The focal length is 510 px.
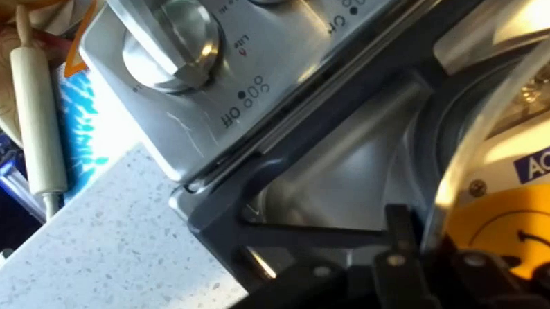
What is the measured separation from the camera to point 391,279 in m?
0.114

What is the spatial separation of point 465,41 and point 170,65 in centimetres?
15.3

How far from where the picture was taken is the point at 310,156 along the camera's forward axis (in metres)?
0.290

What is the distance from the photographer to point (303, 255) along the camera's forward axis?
287 mm

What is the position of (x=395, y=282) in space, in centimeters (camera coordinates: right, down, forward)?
(2.7, 2.9, 11.2)

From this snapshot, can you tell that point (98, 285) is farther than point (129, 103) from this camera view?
Yes

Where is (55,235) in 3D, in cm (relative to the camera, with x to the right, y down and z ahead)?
(-14.0, 5.2, 33.4)

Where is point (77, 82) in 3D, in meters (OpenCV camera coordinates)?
(-0.361, -0.132, 0.975)

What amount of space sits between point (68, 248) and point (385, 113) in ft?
0.717

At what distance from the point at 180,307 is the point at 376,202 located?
0.147 meters

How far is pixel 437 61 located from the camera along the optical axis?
0.830 ft

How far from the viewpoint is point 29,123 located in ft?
3.221

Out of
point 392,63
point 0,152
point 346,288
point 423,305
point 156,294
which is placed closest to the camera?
point 423,305

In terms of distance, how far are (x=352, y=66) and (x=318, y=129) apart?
3.7 centimetres

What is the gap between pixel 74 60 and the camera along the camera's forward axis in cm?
96.2

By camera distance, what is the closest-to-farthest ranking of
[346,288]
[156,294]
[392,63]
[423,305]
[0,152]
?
[423,305] < [346,288] < [392,63] < [156,294] < [0,152]

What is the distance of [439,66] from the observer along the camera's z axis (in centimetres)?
25.3

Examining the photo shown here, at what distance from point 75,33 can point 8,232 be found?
431mm

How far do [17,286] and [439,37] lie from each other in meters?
0.304

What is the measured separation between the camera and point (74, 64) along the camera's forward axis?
3.148 ft

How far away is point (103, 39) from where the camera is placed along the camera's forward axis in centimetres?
29.7

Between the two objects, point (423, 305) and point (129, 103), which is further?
point (129, 103)
